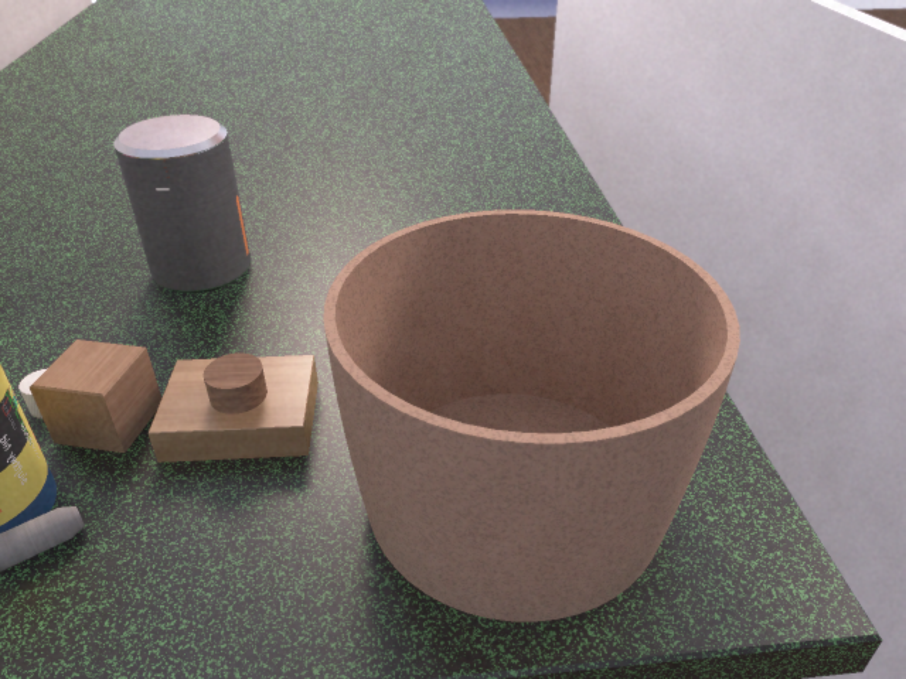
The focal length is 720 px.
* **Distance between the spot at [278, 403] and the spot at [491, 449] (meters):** 0.19
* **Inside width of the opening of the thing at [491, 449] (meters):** 0.16
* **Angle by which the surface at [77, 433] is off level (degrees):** 90
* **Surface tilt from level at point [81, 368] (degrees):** 0
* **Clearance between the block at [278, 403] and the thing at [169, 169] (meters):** 0.11
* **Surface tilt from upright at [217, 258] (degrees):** 0
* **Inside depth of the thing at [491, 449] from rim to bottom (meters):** 0.11
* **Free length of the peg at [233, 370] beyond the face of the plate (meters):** 0.02
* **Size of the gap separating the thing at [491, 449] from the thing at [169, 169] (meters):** 0.19
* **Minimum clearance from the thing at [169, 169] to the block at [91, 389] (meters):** 0.11
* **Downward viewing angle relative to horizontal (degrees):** 36
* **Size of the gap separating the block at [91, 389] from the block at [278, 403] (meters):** 0.01
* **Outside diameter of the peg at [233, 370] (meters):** 0.03
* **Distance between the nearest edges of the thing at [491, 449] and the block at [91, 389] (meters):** 0.13
